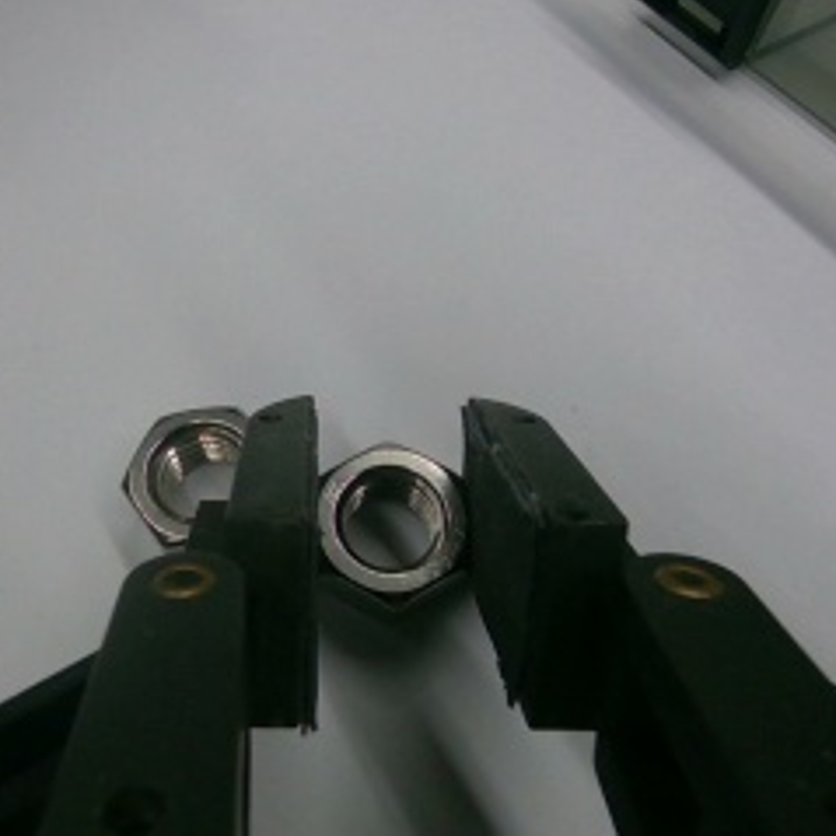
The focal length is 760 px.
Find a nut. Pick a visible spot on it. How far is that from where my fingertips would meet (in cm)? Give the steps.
Where the fingertips would meet: pixel (383, 473), depth ≈ 11.2 cm
Nut: pixel (194, 438), depth ≈ 10.2 cm
Forward = object depth - fingertip depth = 10.2 - 11.2 = -1.0 cm
Right of the fingertips ≈ -2.6 cm
Down from the fingertips ≈ -0.5 cm
Straight-line distance = sqrt(forward^2 + right^2 + down^2) = sqrt((-1.0)^2 + (-2.6)^2 + (-0.5)^2) = 2.8 cm
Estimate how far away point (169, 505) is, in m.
0.10
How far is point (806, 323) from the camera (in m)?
0.13
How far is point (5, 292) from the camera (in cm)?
14.1
